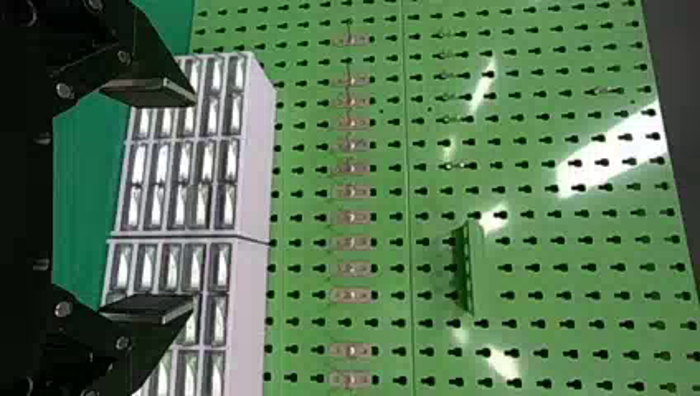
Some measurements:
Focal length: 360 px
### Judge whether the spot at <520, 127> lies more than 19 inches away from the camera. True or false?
true

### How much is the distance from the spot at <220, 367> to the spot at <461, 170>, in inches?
21.4 inches

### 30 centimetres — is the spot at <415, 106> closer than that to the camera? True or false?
false

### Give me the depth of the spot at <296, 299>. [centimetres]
68.5 centimetres

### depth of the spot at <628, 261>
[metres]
0.641 metres

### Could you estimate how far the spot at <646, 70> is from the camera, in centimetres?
71.0 centimetres

